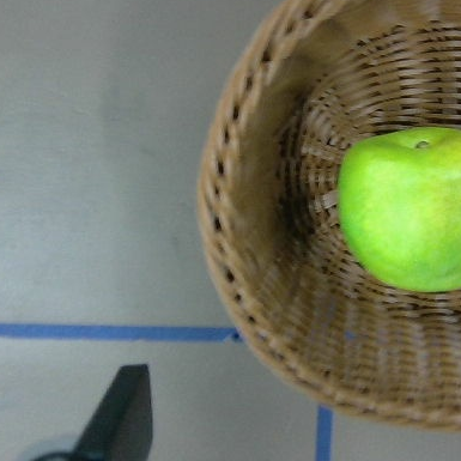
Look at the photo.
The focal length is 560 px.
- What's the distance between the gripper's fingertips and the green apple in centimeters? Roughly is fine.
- About 10 cm.
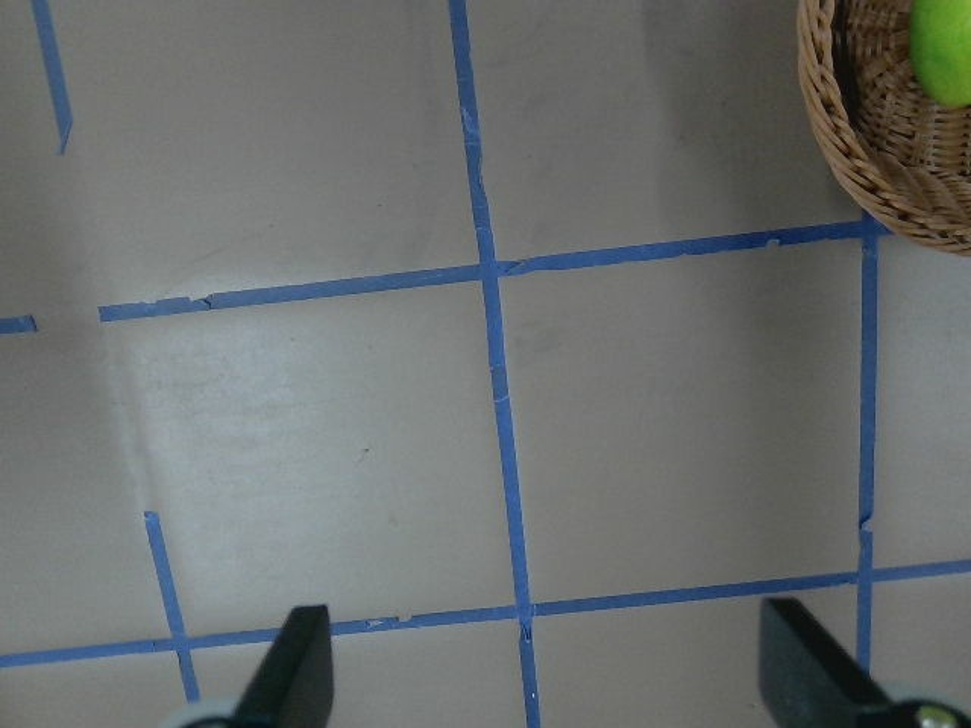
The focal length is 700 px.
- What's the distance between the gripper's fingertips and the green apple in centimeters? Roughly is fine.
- About 36 cm.
